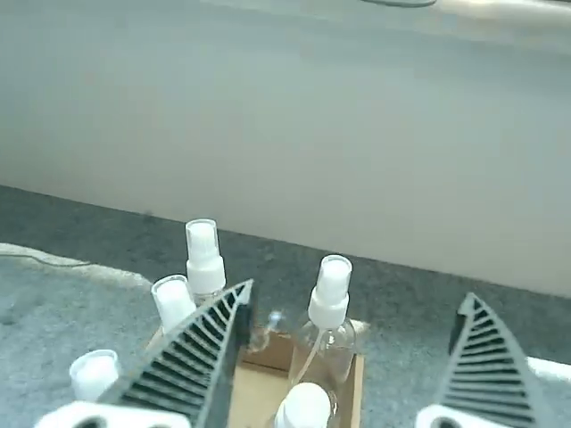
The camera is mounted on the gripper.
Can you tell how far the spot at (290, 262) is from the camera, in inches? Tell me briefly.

The spot at (290, 262) lies at roughly 17.1 inches from the camera.

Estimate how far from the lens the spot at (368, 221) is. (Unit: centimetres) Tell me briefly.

Measured from the camera, the spot at (368, 221) is 42.6 centimetres away.

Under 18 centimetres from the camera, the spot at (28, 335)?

nope

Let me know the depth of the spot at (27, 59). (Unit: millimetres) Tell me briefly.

Looking through the camera, the spot at (27, 59) is about 405 millimetres away.

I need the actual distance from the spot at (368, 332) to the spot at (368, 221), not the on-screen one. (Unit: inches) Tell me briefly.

Measured point to point, the spot at (368, 332) and the spot at (368, 221) are 4.6 inches apart.

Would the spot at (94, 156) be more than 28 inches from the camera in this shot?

nope

